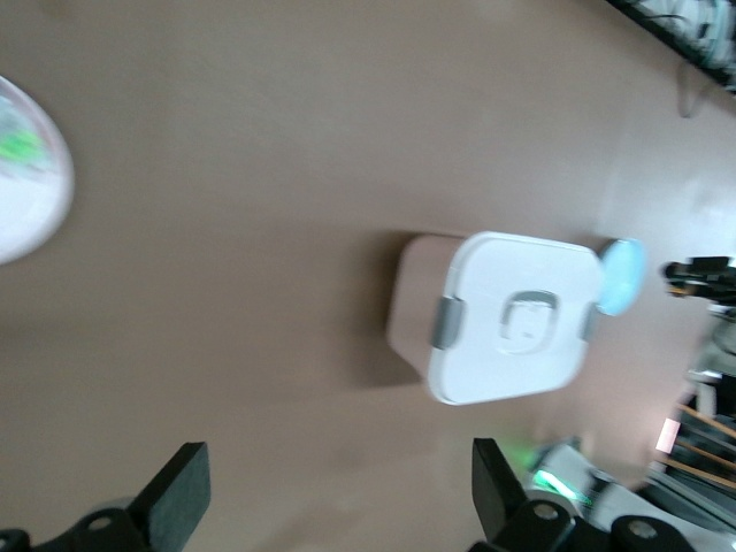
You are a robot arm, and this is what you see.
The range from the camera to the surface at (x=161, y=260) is 504 millimetres.
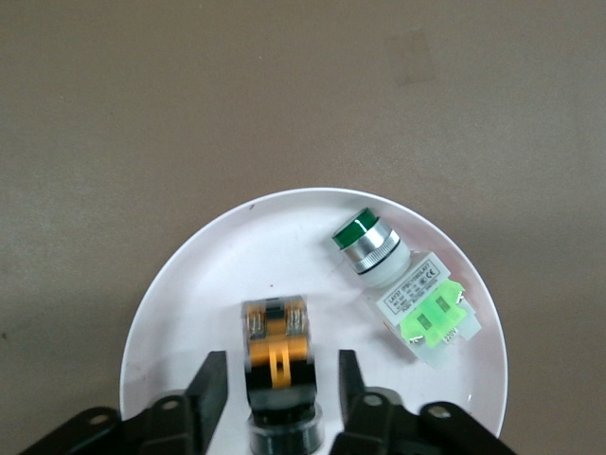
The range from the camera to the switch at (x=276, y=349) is 148 millimetres.
